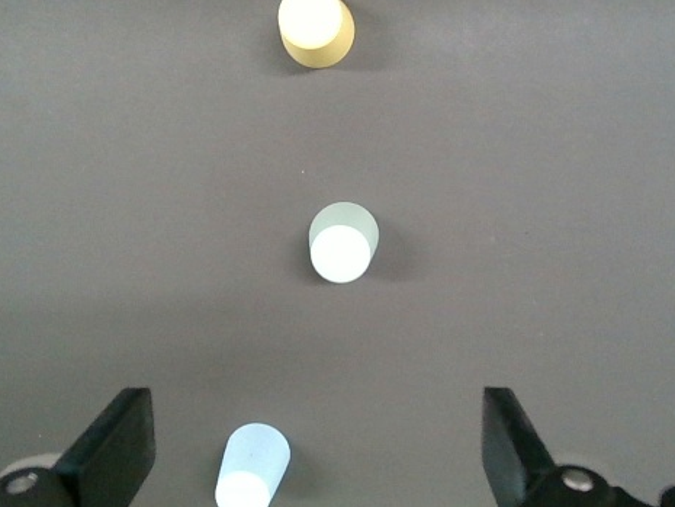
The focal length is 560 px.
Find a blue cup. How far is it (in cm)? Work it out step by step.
Pixel: (254, 471)
Opposite edges: (222, 460), (279, 485)
Span in pixels = sqrt((279 - 222)**2 + (485 - 460)**2) = 62 px
Actual span ~ 6.7 cm
Depth = focal length * actual span / span in pixels = 560 * 6.7 / 62 = 60.5 cm
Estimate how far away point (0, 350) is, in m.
0.66
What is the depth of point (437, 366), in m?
0.64
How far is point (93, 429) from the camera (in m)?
0.13
